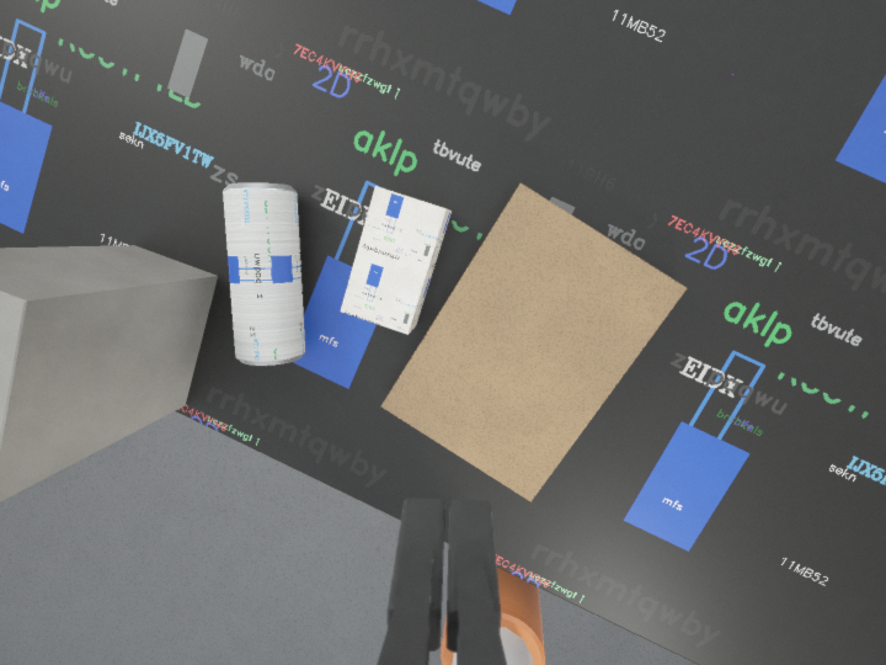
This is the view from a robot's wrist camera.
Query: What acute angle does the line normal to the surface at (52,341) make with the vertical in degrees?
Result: 90
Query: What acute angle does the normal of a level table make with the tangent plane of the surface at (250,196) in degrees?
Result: 81
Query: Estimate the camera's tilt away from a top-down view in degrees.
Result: 12
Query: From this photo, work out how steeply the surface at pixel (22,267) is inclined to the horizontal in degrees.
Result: 90
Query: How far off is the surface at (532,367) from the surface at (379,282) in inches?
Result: 5
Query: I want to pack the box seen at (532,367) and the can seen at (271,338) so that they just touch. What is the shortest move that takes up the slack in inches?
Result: 3
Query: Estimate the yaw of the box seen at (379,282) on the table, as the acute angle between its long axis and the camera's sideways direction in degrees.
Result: 72
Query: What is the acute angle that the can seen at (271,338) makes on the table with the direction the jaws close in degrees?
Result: 88
